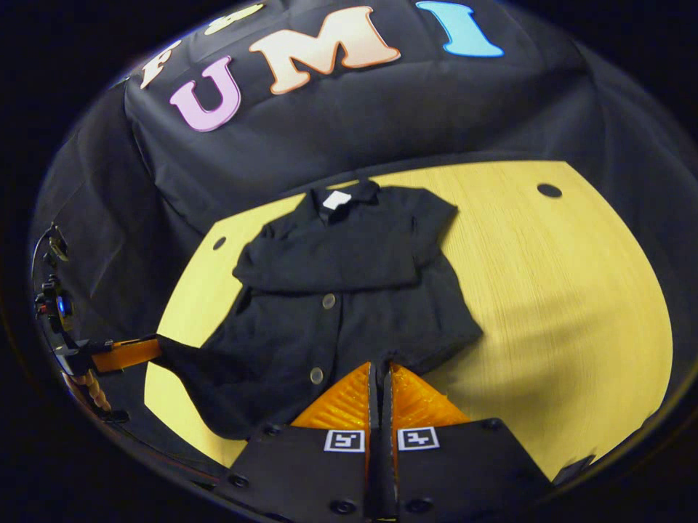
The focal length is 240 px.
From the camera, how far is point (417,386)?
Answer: About 10.2 centimetres.
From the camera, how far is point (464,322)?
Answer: About 22.9 centimetres.
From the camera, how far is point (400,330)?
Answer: About 25.3 centimetres.
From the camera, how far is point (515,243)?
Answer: About 28.5 centimetres.
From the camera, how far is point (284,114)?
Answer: About 54.7 centimetres.
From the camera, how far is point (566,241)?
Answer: About 25.0 centimetres.
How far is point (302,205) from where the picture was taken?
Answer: It's 55.1 centimetres away.
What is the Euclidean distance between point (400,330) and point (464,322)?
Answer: Around 7.3 centimetres, point to point.
